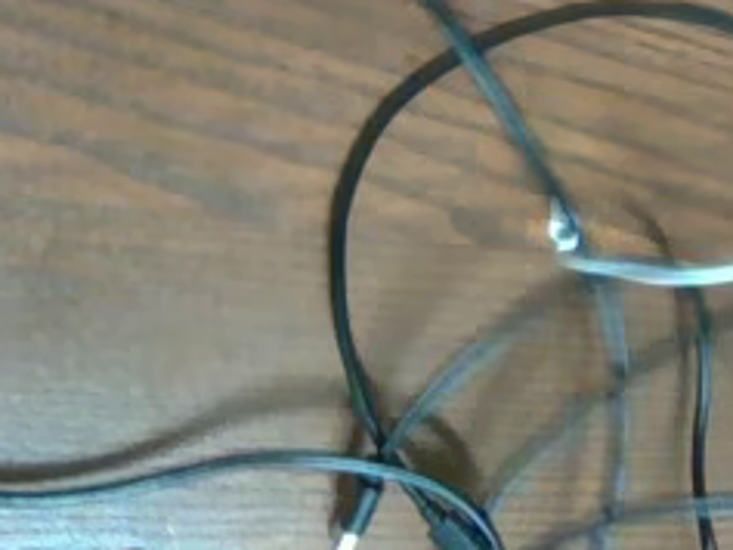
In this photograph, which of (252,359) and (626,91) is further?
(626,91)

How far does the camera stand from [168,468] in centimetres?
30.7

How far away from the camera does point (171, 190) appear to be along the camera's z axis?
306 mm

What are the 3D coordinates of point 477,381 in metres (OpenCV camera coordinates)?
(0.038, 0.036, 0.336)

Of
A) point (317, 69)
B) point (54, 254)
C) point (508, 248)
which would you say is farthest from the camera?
point (508, 248)

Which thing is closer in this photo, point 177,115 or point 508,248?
point 177,115

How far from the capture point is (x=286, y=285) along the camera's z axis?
317 mm

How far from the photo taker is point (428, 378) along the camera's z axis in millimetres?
331

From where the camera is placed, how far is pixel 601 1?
0.350m

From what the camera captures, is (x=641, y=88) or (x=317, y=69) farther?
(x=641, y=88)

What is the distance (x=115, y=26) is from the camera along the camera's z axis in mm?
301

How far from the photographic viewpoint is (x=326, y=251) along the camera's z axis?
12.61 inches

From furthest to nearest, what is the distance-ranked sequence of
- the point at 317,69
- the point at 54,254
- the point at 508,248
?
1. the point at 508,248
2. the point at 317,69
3. the point at 54,254

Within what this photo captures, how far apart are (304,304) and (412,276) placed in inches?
1.43

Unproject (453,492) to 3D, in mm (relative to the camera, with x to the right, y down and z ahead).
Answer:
(29, 71, 328)

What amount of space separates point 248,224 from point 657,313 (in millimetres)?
151

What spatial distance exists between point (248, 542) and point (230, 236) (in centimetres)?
9.2

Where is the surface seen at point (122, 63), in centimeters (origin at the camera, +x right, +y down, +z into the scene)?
(-6.8, -6.1, 30.2)

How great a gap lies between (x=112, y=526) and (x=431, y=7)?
0.186m

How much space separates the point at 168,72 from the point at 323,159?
0.052 metres

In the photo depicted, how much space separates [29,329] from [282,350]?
71 mm

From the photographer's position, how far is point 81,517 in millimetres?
300

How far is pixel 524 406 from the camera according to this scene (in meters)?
0.342
